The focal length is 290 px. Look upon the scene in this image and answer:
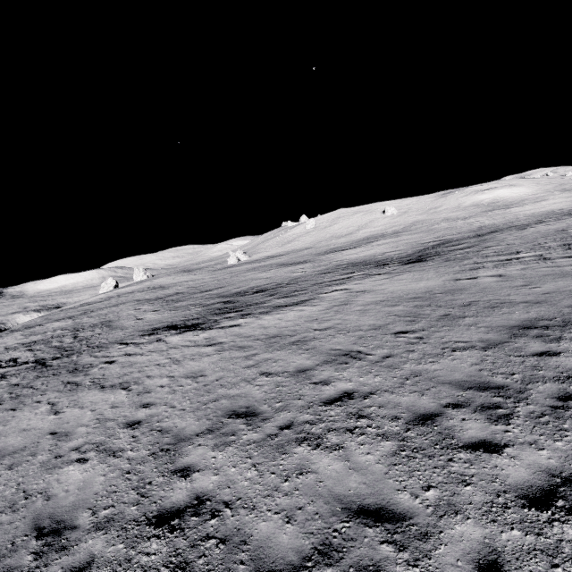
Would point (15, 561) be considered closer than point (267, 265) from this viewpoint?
Yes

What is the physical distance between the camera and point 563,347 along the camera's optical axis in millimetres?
7523

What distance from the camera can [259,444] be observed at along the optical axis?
6.34 meters

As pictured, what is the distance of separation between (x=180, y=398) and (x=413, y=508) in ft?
24.1

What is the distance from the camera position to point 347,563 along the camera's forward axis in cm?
374

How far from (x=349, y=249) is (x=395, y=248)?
10.3m

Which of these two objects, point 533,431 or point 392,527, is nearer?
point 392,527

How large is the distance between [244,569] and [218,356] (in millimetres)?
8865

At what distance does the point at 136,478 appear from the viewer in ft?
20.0

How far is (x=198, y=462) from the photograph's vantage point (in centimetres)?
619

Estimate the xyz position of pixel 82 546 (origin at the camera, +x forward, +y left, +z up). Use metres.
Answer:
(4.79, 3.41, -4.37)

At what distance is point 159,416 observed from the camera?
8.48 meters

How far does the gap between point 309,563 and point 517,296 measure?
498 inches

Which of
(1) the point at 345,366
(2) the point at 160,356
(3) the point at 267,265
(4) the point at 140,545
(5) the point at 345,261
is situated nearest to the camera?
(4) the point at 140,545

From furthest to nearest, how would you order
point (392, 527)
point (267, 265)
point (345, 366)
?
point (267, 265) → point (345, 366) → point (392, 527)

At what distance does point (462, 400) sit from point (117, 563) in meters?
6.99

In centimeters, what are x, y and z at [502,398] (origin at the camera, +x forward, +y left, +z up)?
(614, -466, -241)

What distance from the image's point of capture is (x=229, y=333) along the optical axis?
1548cm

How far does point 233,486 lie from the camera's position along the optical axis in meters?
5.36

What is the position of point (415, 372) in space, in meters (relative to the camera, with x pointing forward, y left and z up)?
(7.87, -3.55, -2.37)

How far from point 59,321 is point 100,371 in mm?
29986

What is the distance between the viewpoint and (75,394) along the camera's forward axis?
11.5 meters

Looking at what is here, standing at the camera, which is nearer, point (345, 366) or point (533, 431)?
point (533, 431)
